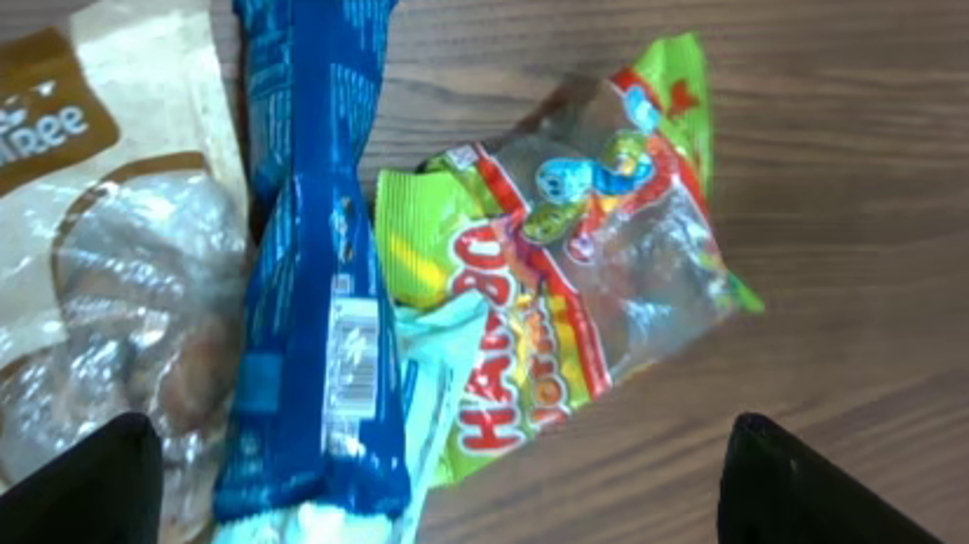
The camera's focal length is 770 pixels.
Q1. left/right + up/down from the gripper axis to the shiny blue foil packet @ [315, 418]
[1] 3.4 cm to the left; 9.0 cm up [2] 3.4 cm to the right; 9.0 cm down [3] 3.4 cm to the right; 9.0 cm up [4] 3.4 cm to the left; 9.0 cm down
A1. 4

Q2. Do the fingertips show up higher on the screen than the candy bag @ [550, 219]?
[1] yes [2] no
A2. 2

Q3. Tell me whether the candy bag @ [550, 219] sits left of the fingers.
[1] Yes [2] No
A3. 2

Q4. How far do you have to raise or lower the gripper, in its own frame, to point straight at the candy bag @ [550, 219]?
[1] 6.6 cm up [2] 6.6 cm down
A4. 2

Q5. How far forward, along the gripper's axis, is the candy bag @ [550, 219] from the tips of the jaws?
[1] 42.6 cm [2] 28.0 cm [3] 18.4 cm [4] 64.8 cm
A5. 3

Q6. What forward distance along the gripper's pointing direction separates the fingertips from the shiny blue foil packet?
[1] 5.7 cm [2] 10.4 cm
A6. 2

